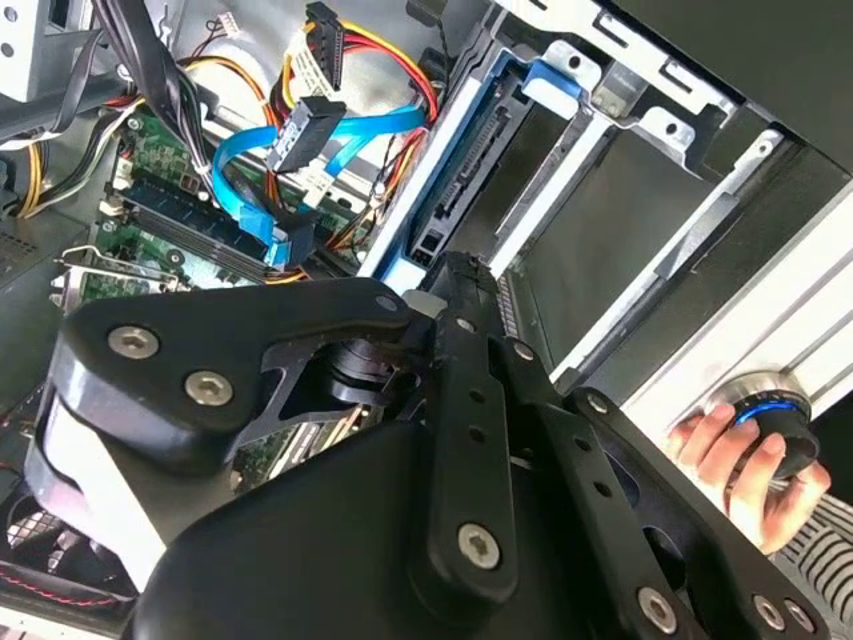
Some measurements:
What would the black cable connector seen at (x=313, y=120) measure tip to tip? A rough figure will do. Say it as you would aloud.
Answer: Twenty-four millimetres.
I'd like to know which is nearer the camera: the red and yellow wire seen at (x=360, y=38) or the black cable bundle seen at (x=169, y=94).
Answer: The red and yellow wire.
